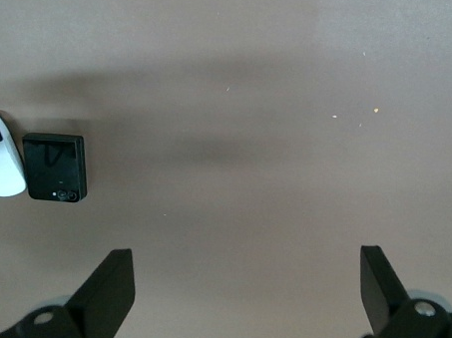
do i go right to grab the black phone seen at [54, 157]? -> No
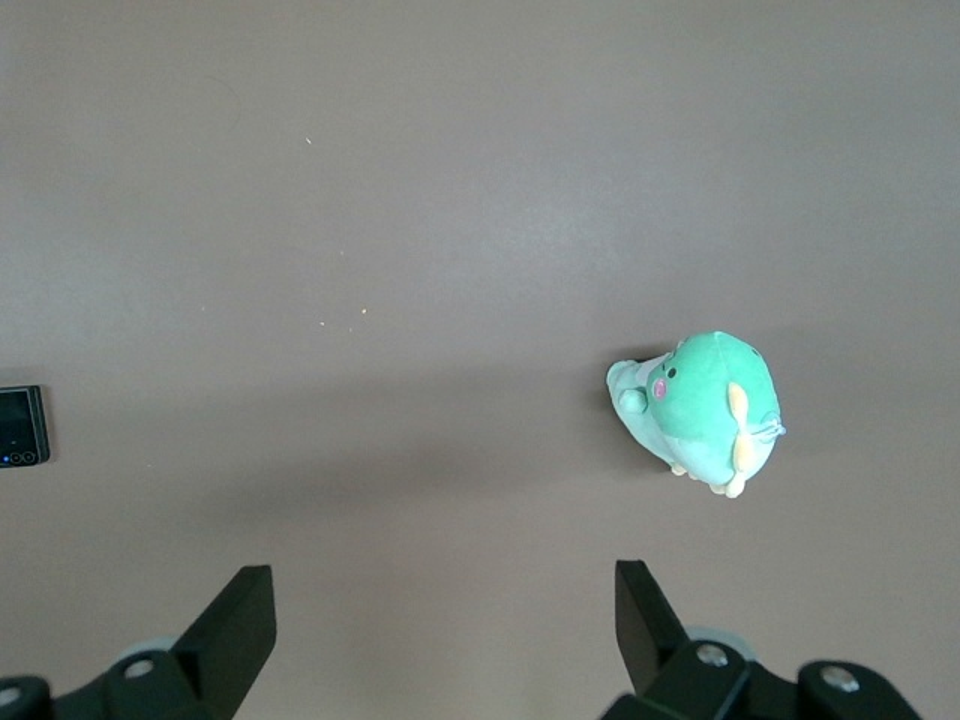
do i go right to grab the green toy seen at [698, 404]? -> Yes
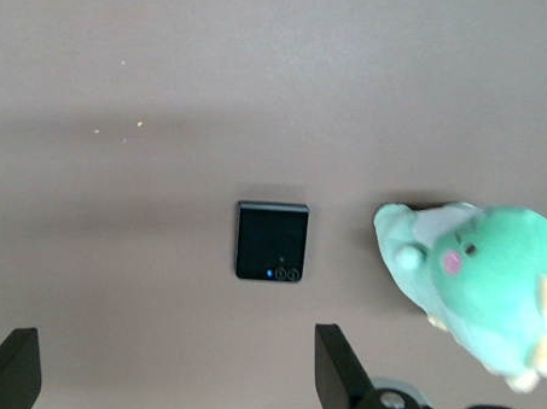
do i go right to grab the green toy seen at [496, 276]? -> Yes
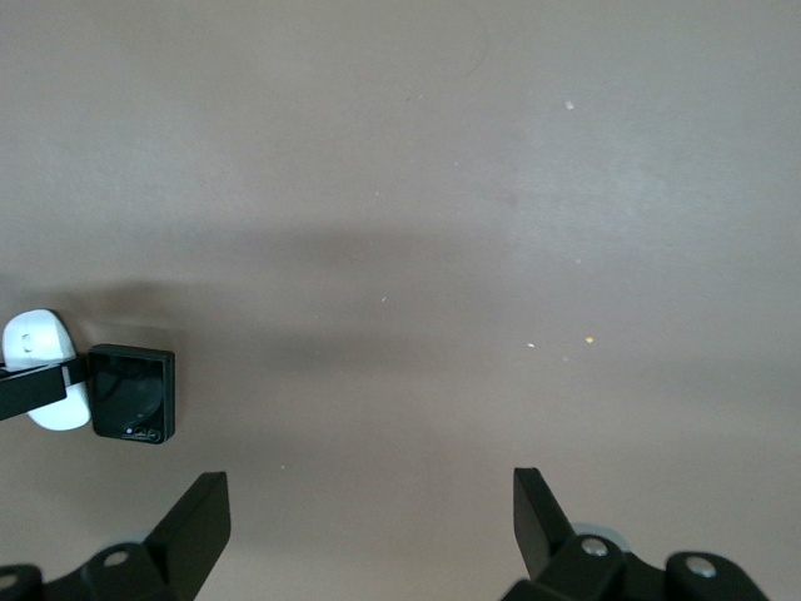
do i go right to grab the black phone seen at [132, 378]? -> No
